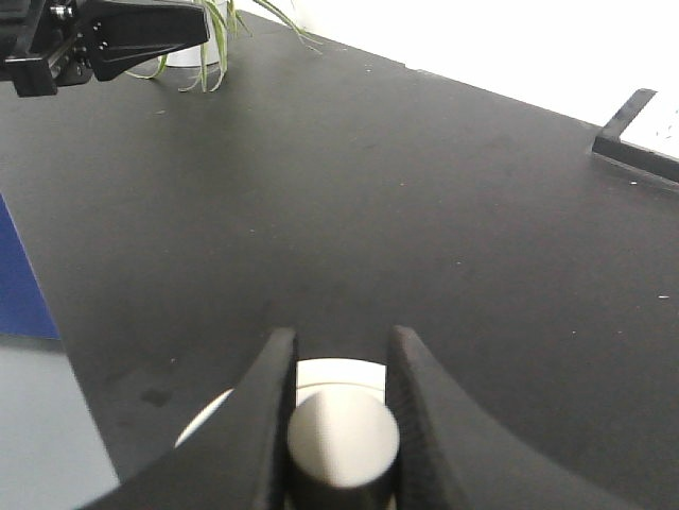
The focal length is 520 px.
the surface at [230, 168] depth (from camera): 683mm
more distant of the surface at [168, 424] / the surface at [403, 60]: the surface at [403, 60]
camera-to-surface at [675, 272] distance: 480mm
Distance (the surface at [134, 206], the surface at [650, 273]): 544mm
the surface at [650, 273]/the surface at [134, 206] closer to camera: the surface at [650, 273]
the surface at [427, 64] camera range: 1010mm
